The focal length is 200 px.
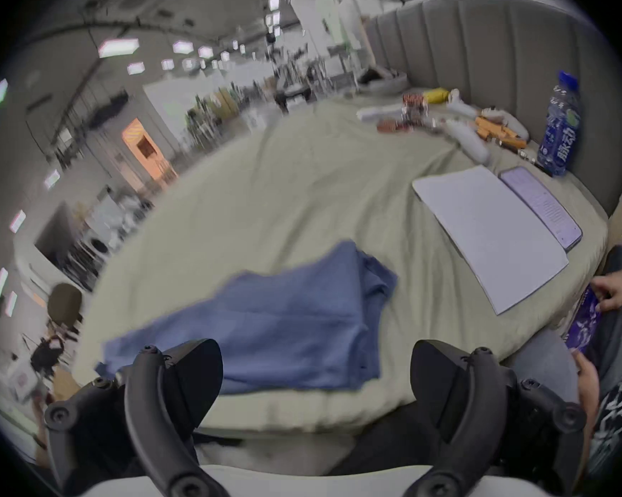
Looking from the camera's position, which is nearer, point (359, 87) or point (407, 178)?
point (407, 178)

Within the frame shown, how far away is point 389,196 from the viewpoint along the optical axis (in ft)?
0.935

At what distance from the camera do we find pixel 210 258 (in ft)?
1.218

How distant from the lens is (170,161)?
566.0 centimetres

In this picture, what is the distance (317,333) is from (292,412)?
0.092 metres

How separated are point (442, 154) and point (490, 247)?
211 mm

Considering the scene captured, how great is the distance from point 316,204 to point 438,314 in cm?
24.8

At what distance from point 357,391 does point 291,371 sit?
71mm

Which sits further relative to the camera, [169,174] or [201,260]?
[169,174]

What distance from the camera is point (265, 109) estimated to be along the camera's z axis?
4.156m

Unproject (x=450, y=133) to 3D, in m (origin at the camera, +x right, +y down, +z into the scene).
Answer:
(0.286, -0.241, 0.310)

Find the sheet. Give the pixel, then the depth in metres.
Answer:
(287, 185), 0.411 metres

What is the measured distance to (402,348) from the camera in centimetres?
16.7

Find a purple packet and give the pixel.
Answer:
(584, 322)

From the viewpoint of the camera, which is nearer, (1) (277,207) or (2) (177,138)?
(1) (277,207)

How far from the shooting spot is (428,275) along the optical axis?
0.647ft

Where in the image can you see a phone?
(540,208)

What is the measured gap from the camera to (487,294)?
0.156 meters

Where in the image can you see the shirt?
(277, 322)

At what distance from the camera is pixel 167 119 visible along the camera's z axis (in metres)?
4.831

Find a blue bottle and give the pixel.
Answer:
(559, 127)

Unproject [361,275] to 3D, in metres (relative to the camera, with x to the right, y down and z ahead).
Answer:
(0.054, 0.029, 0.211)
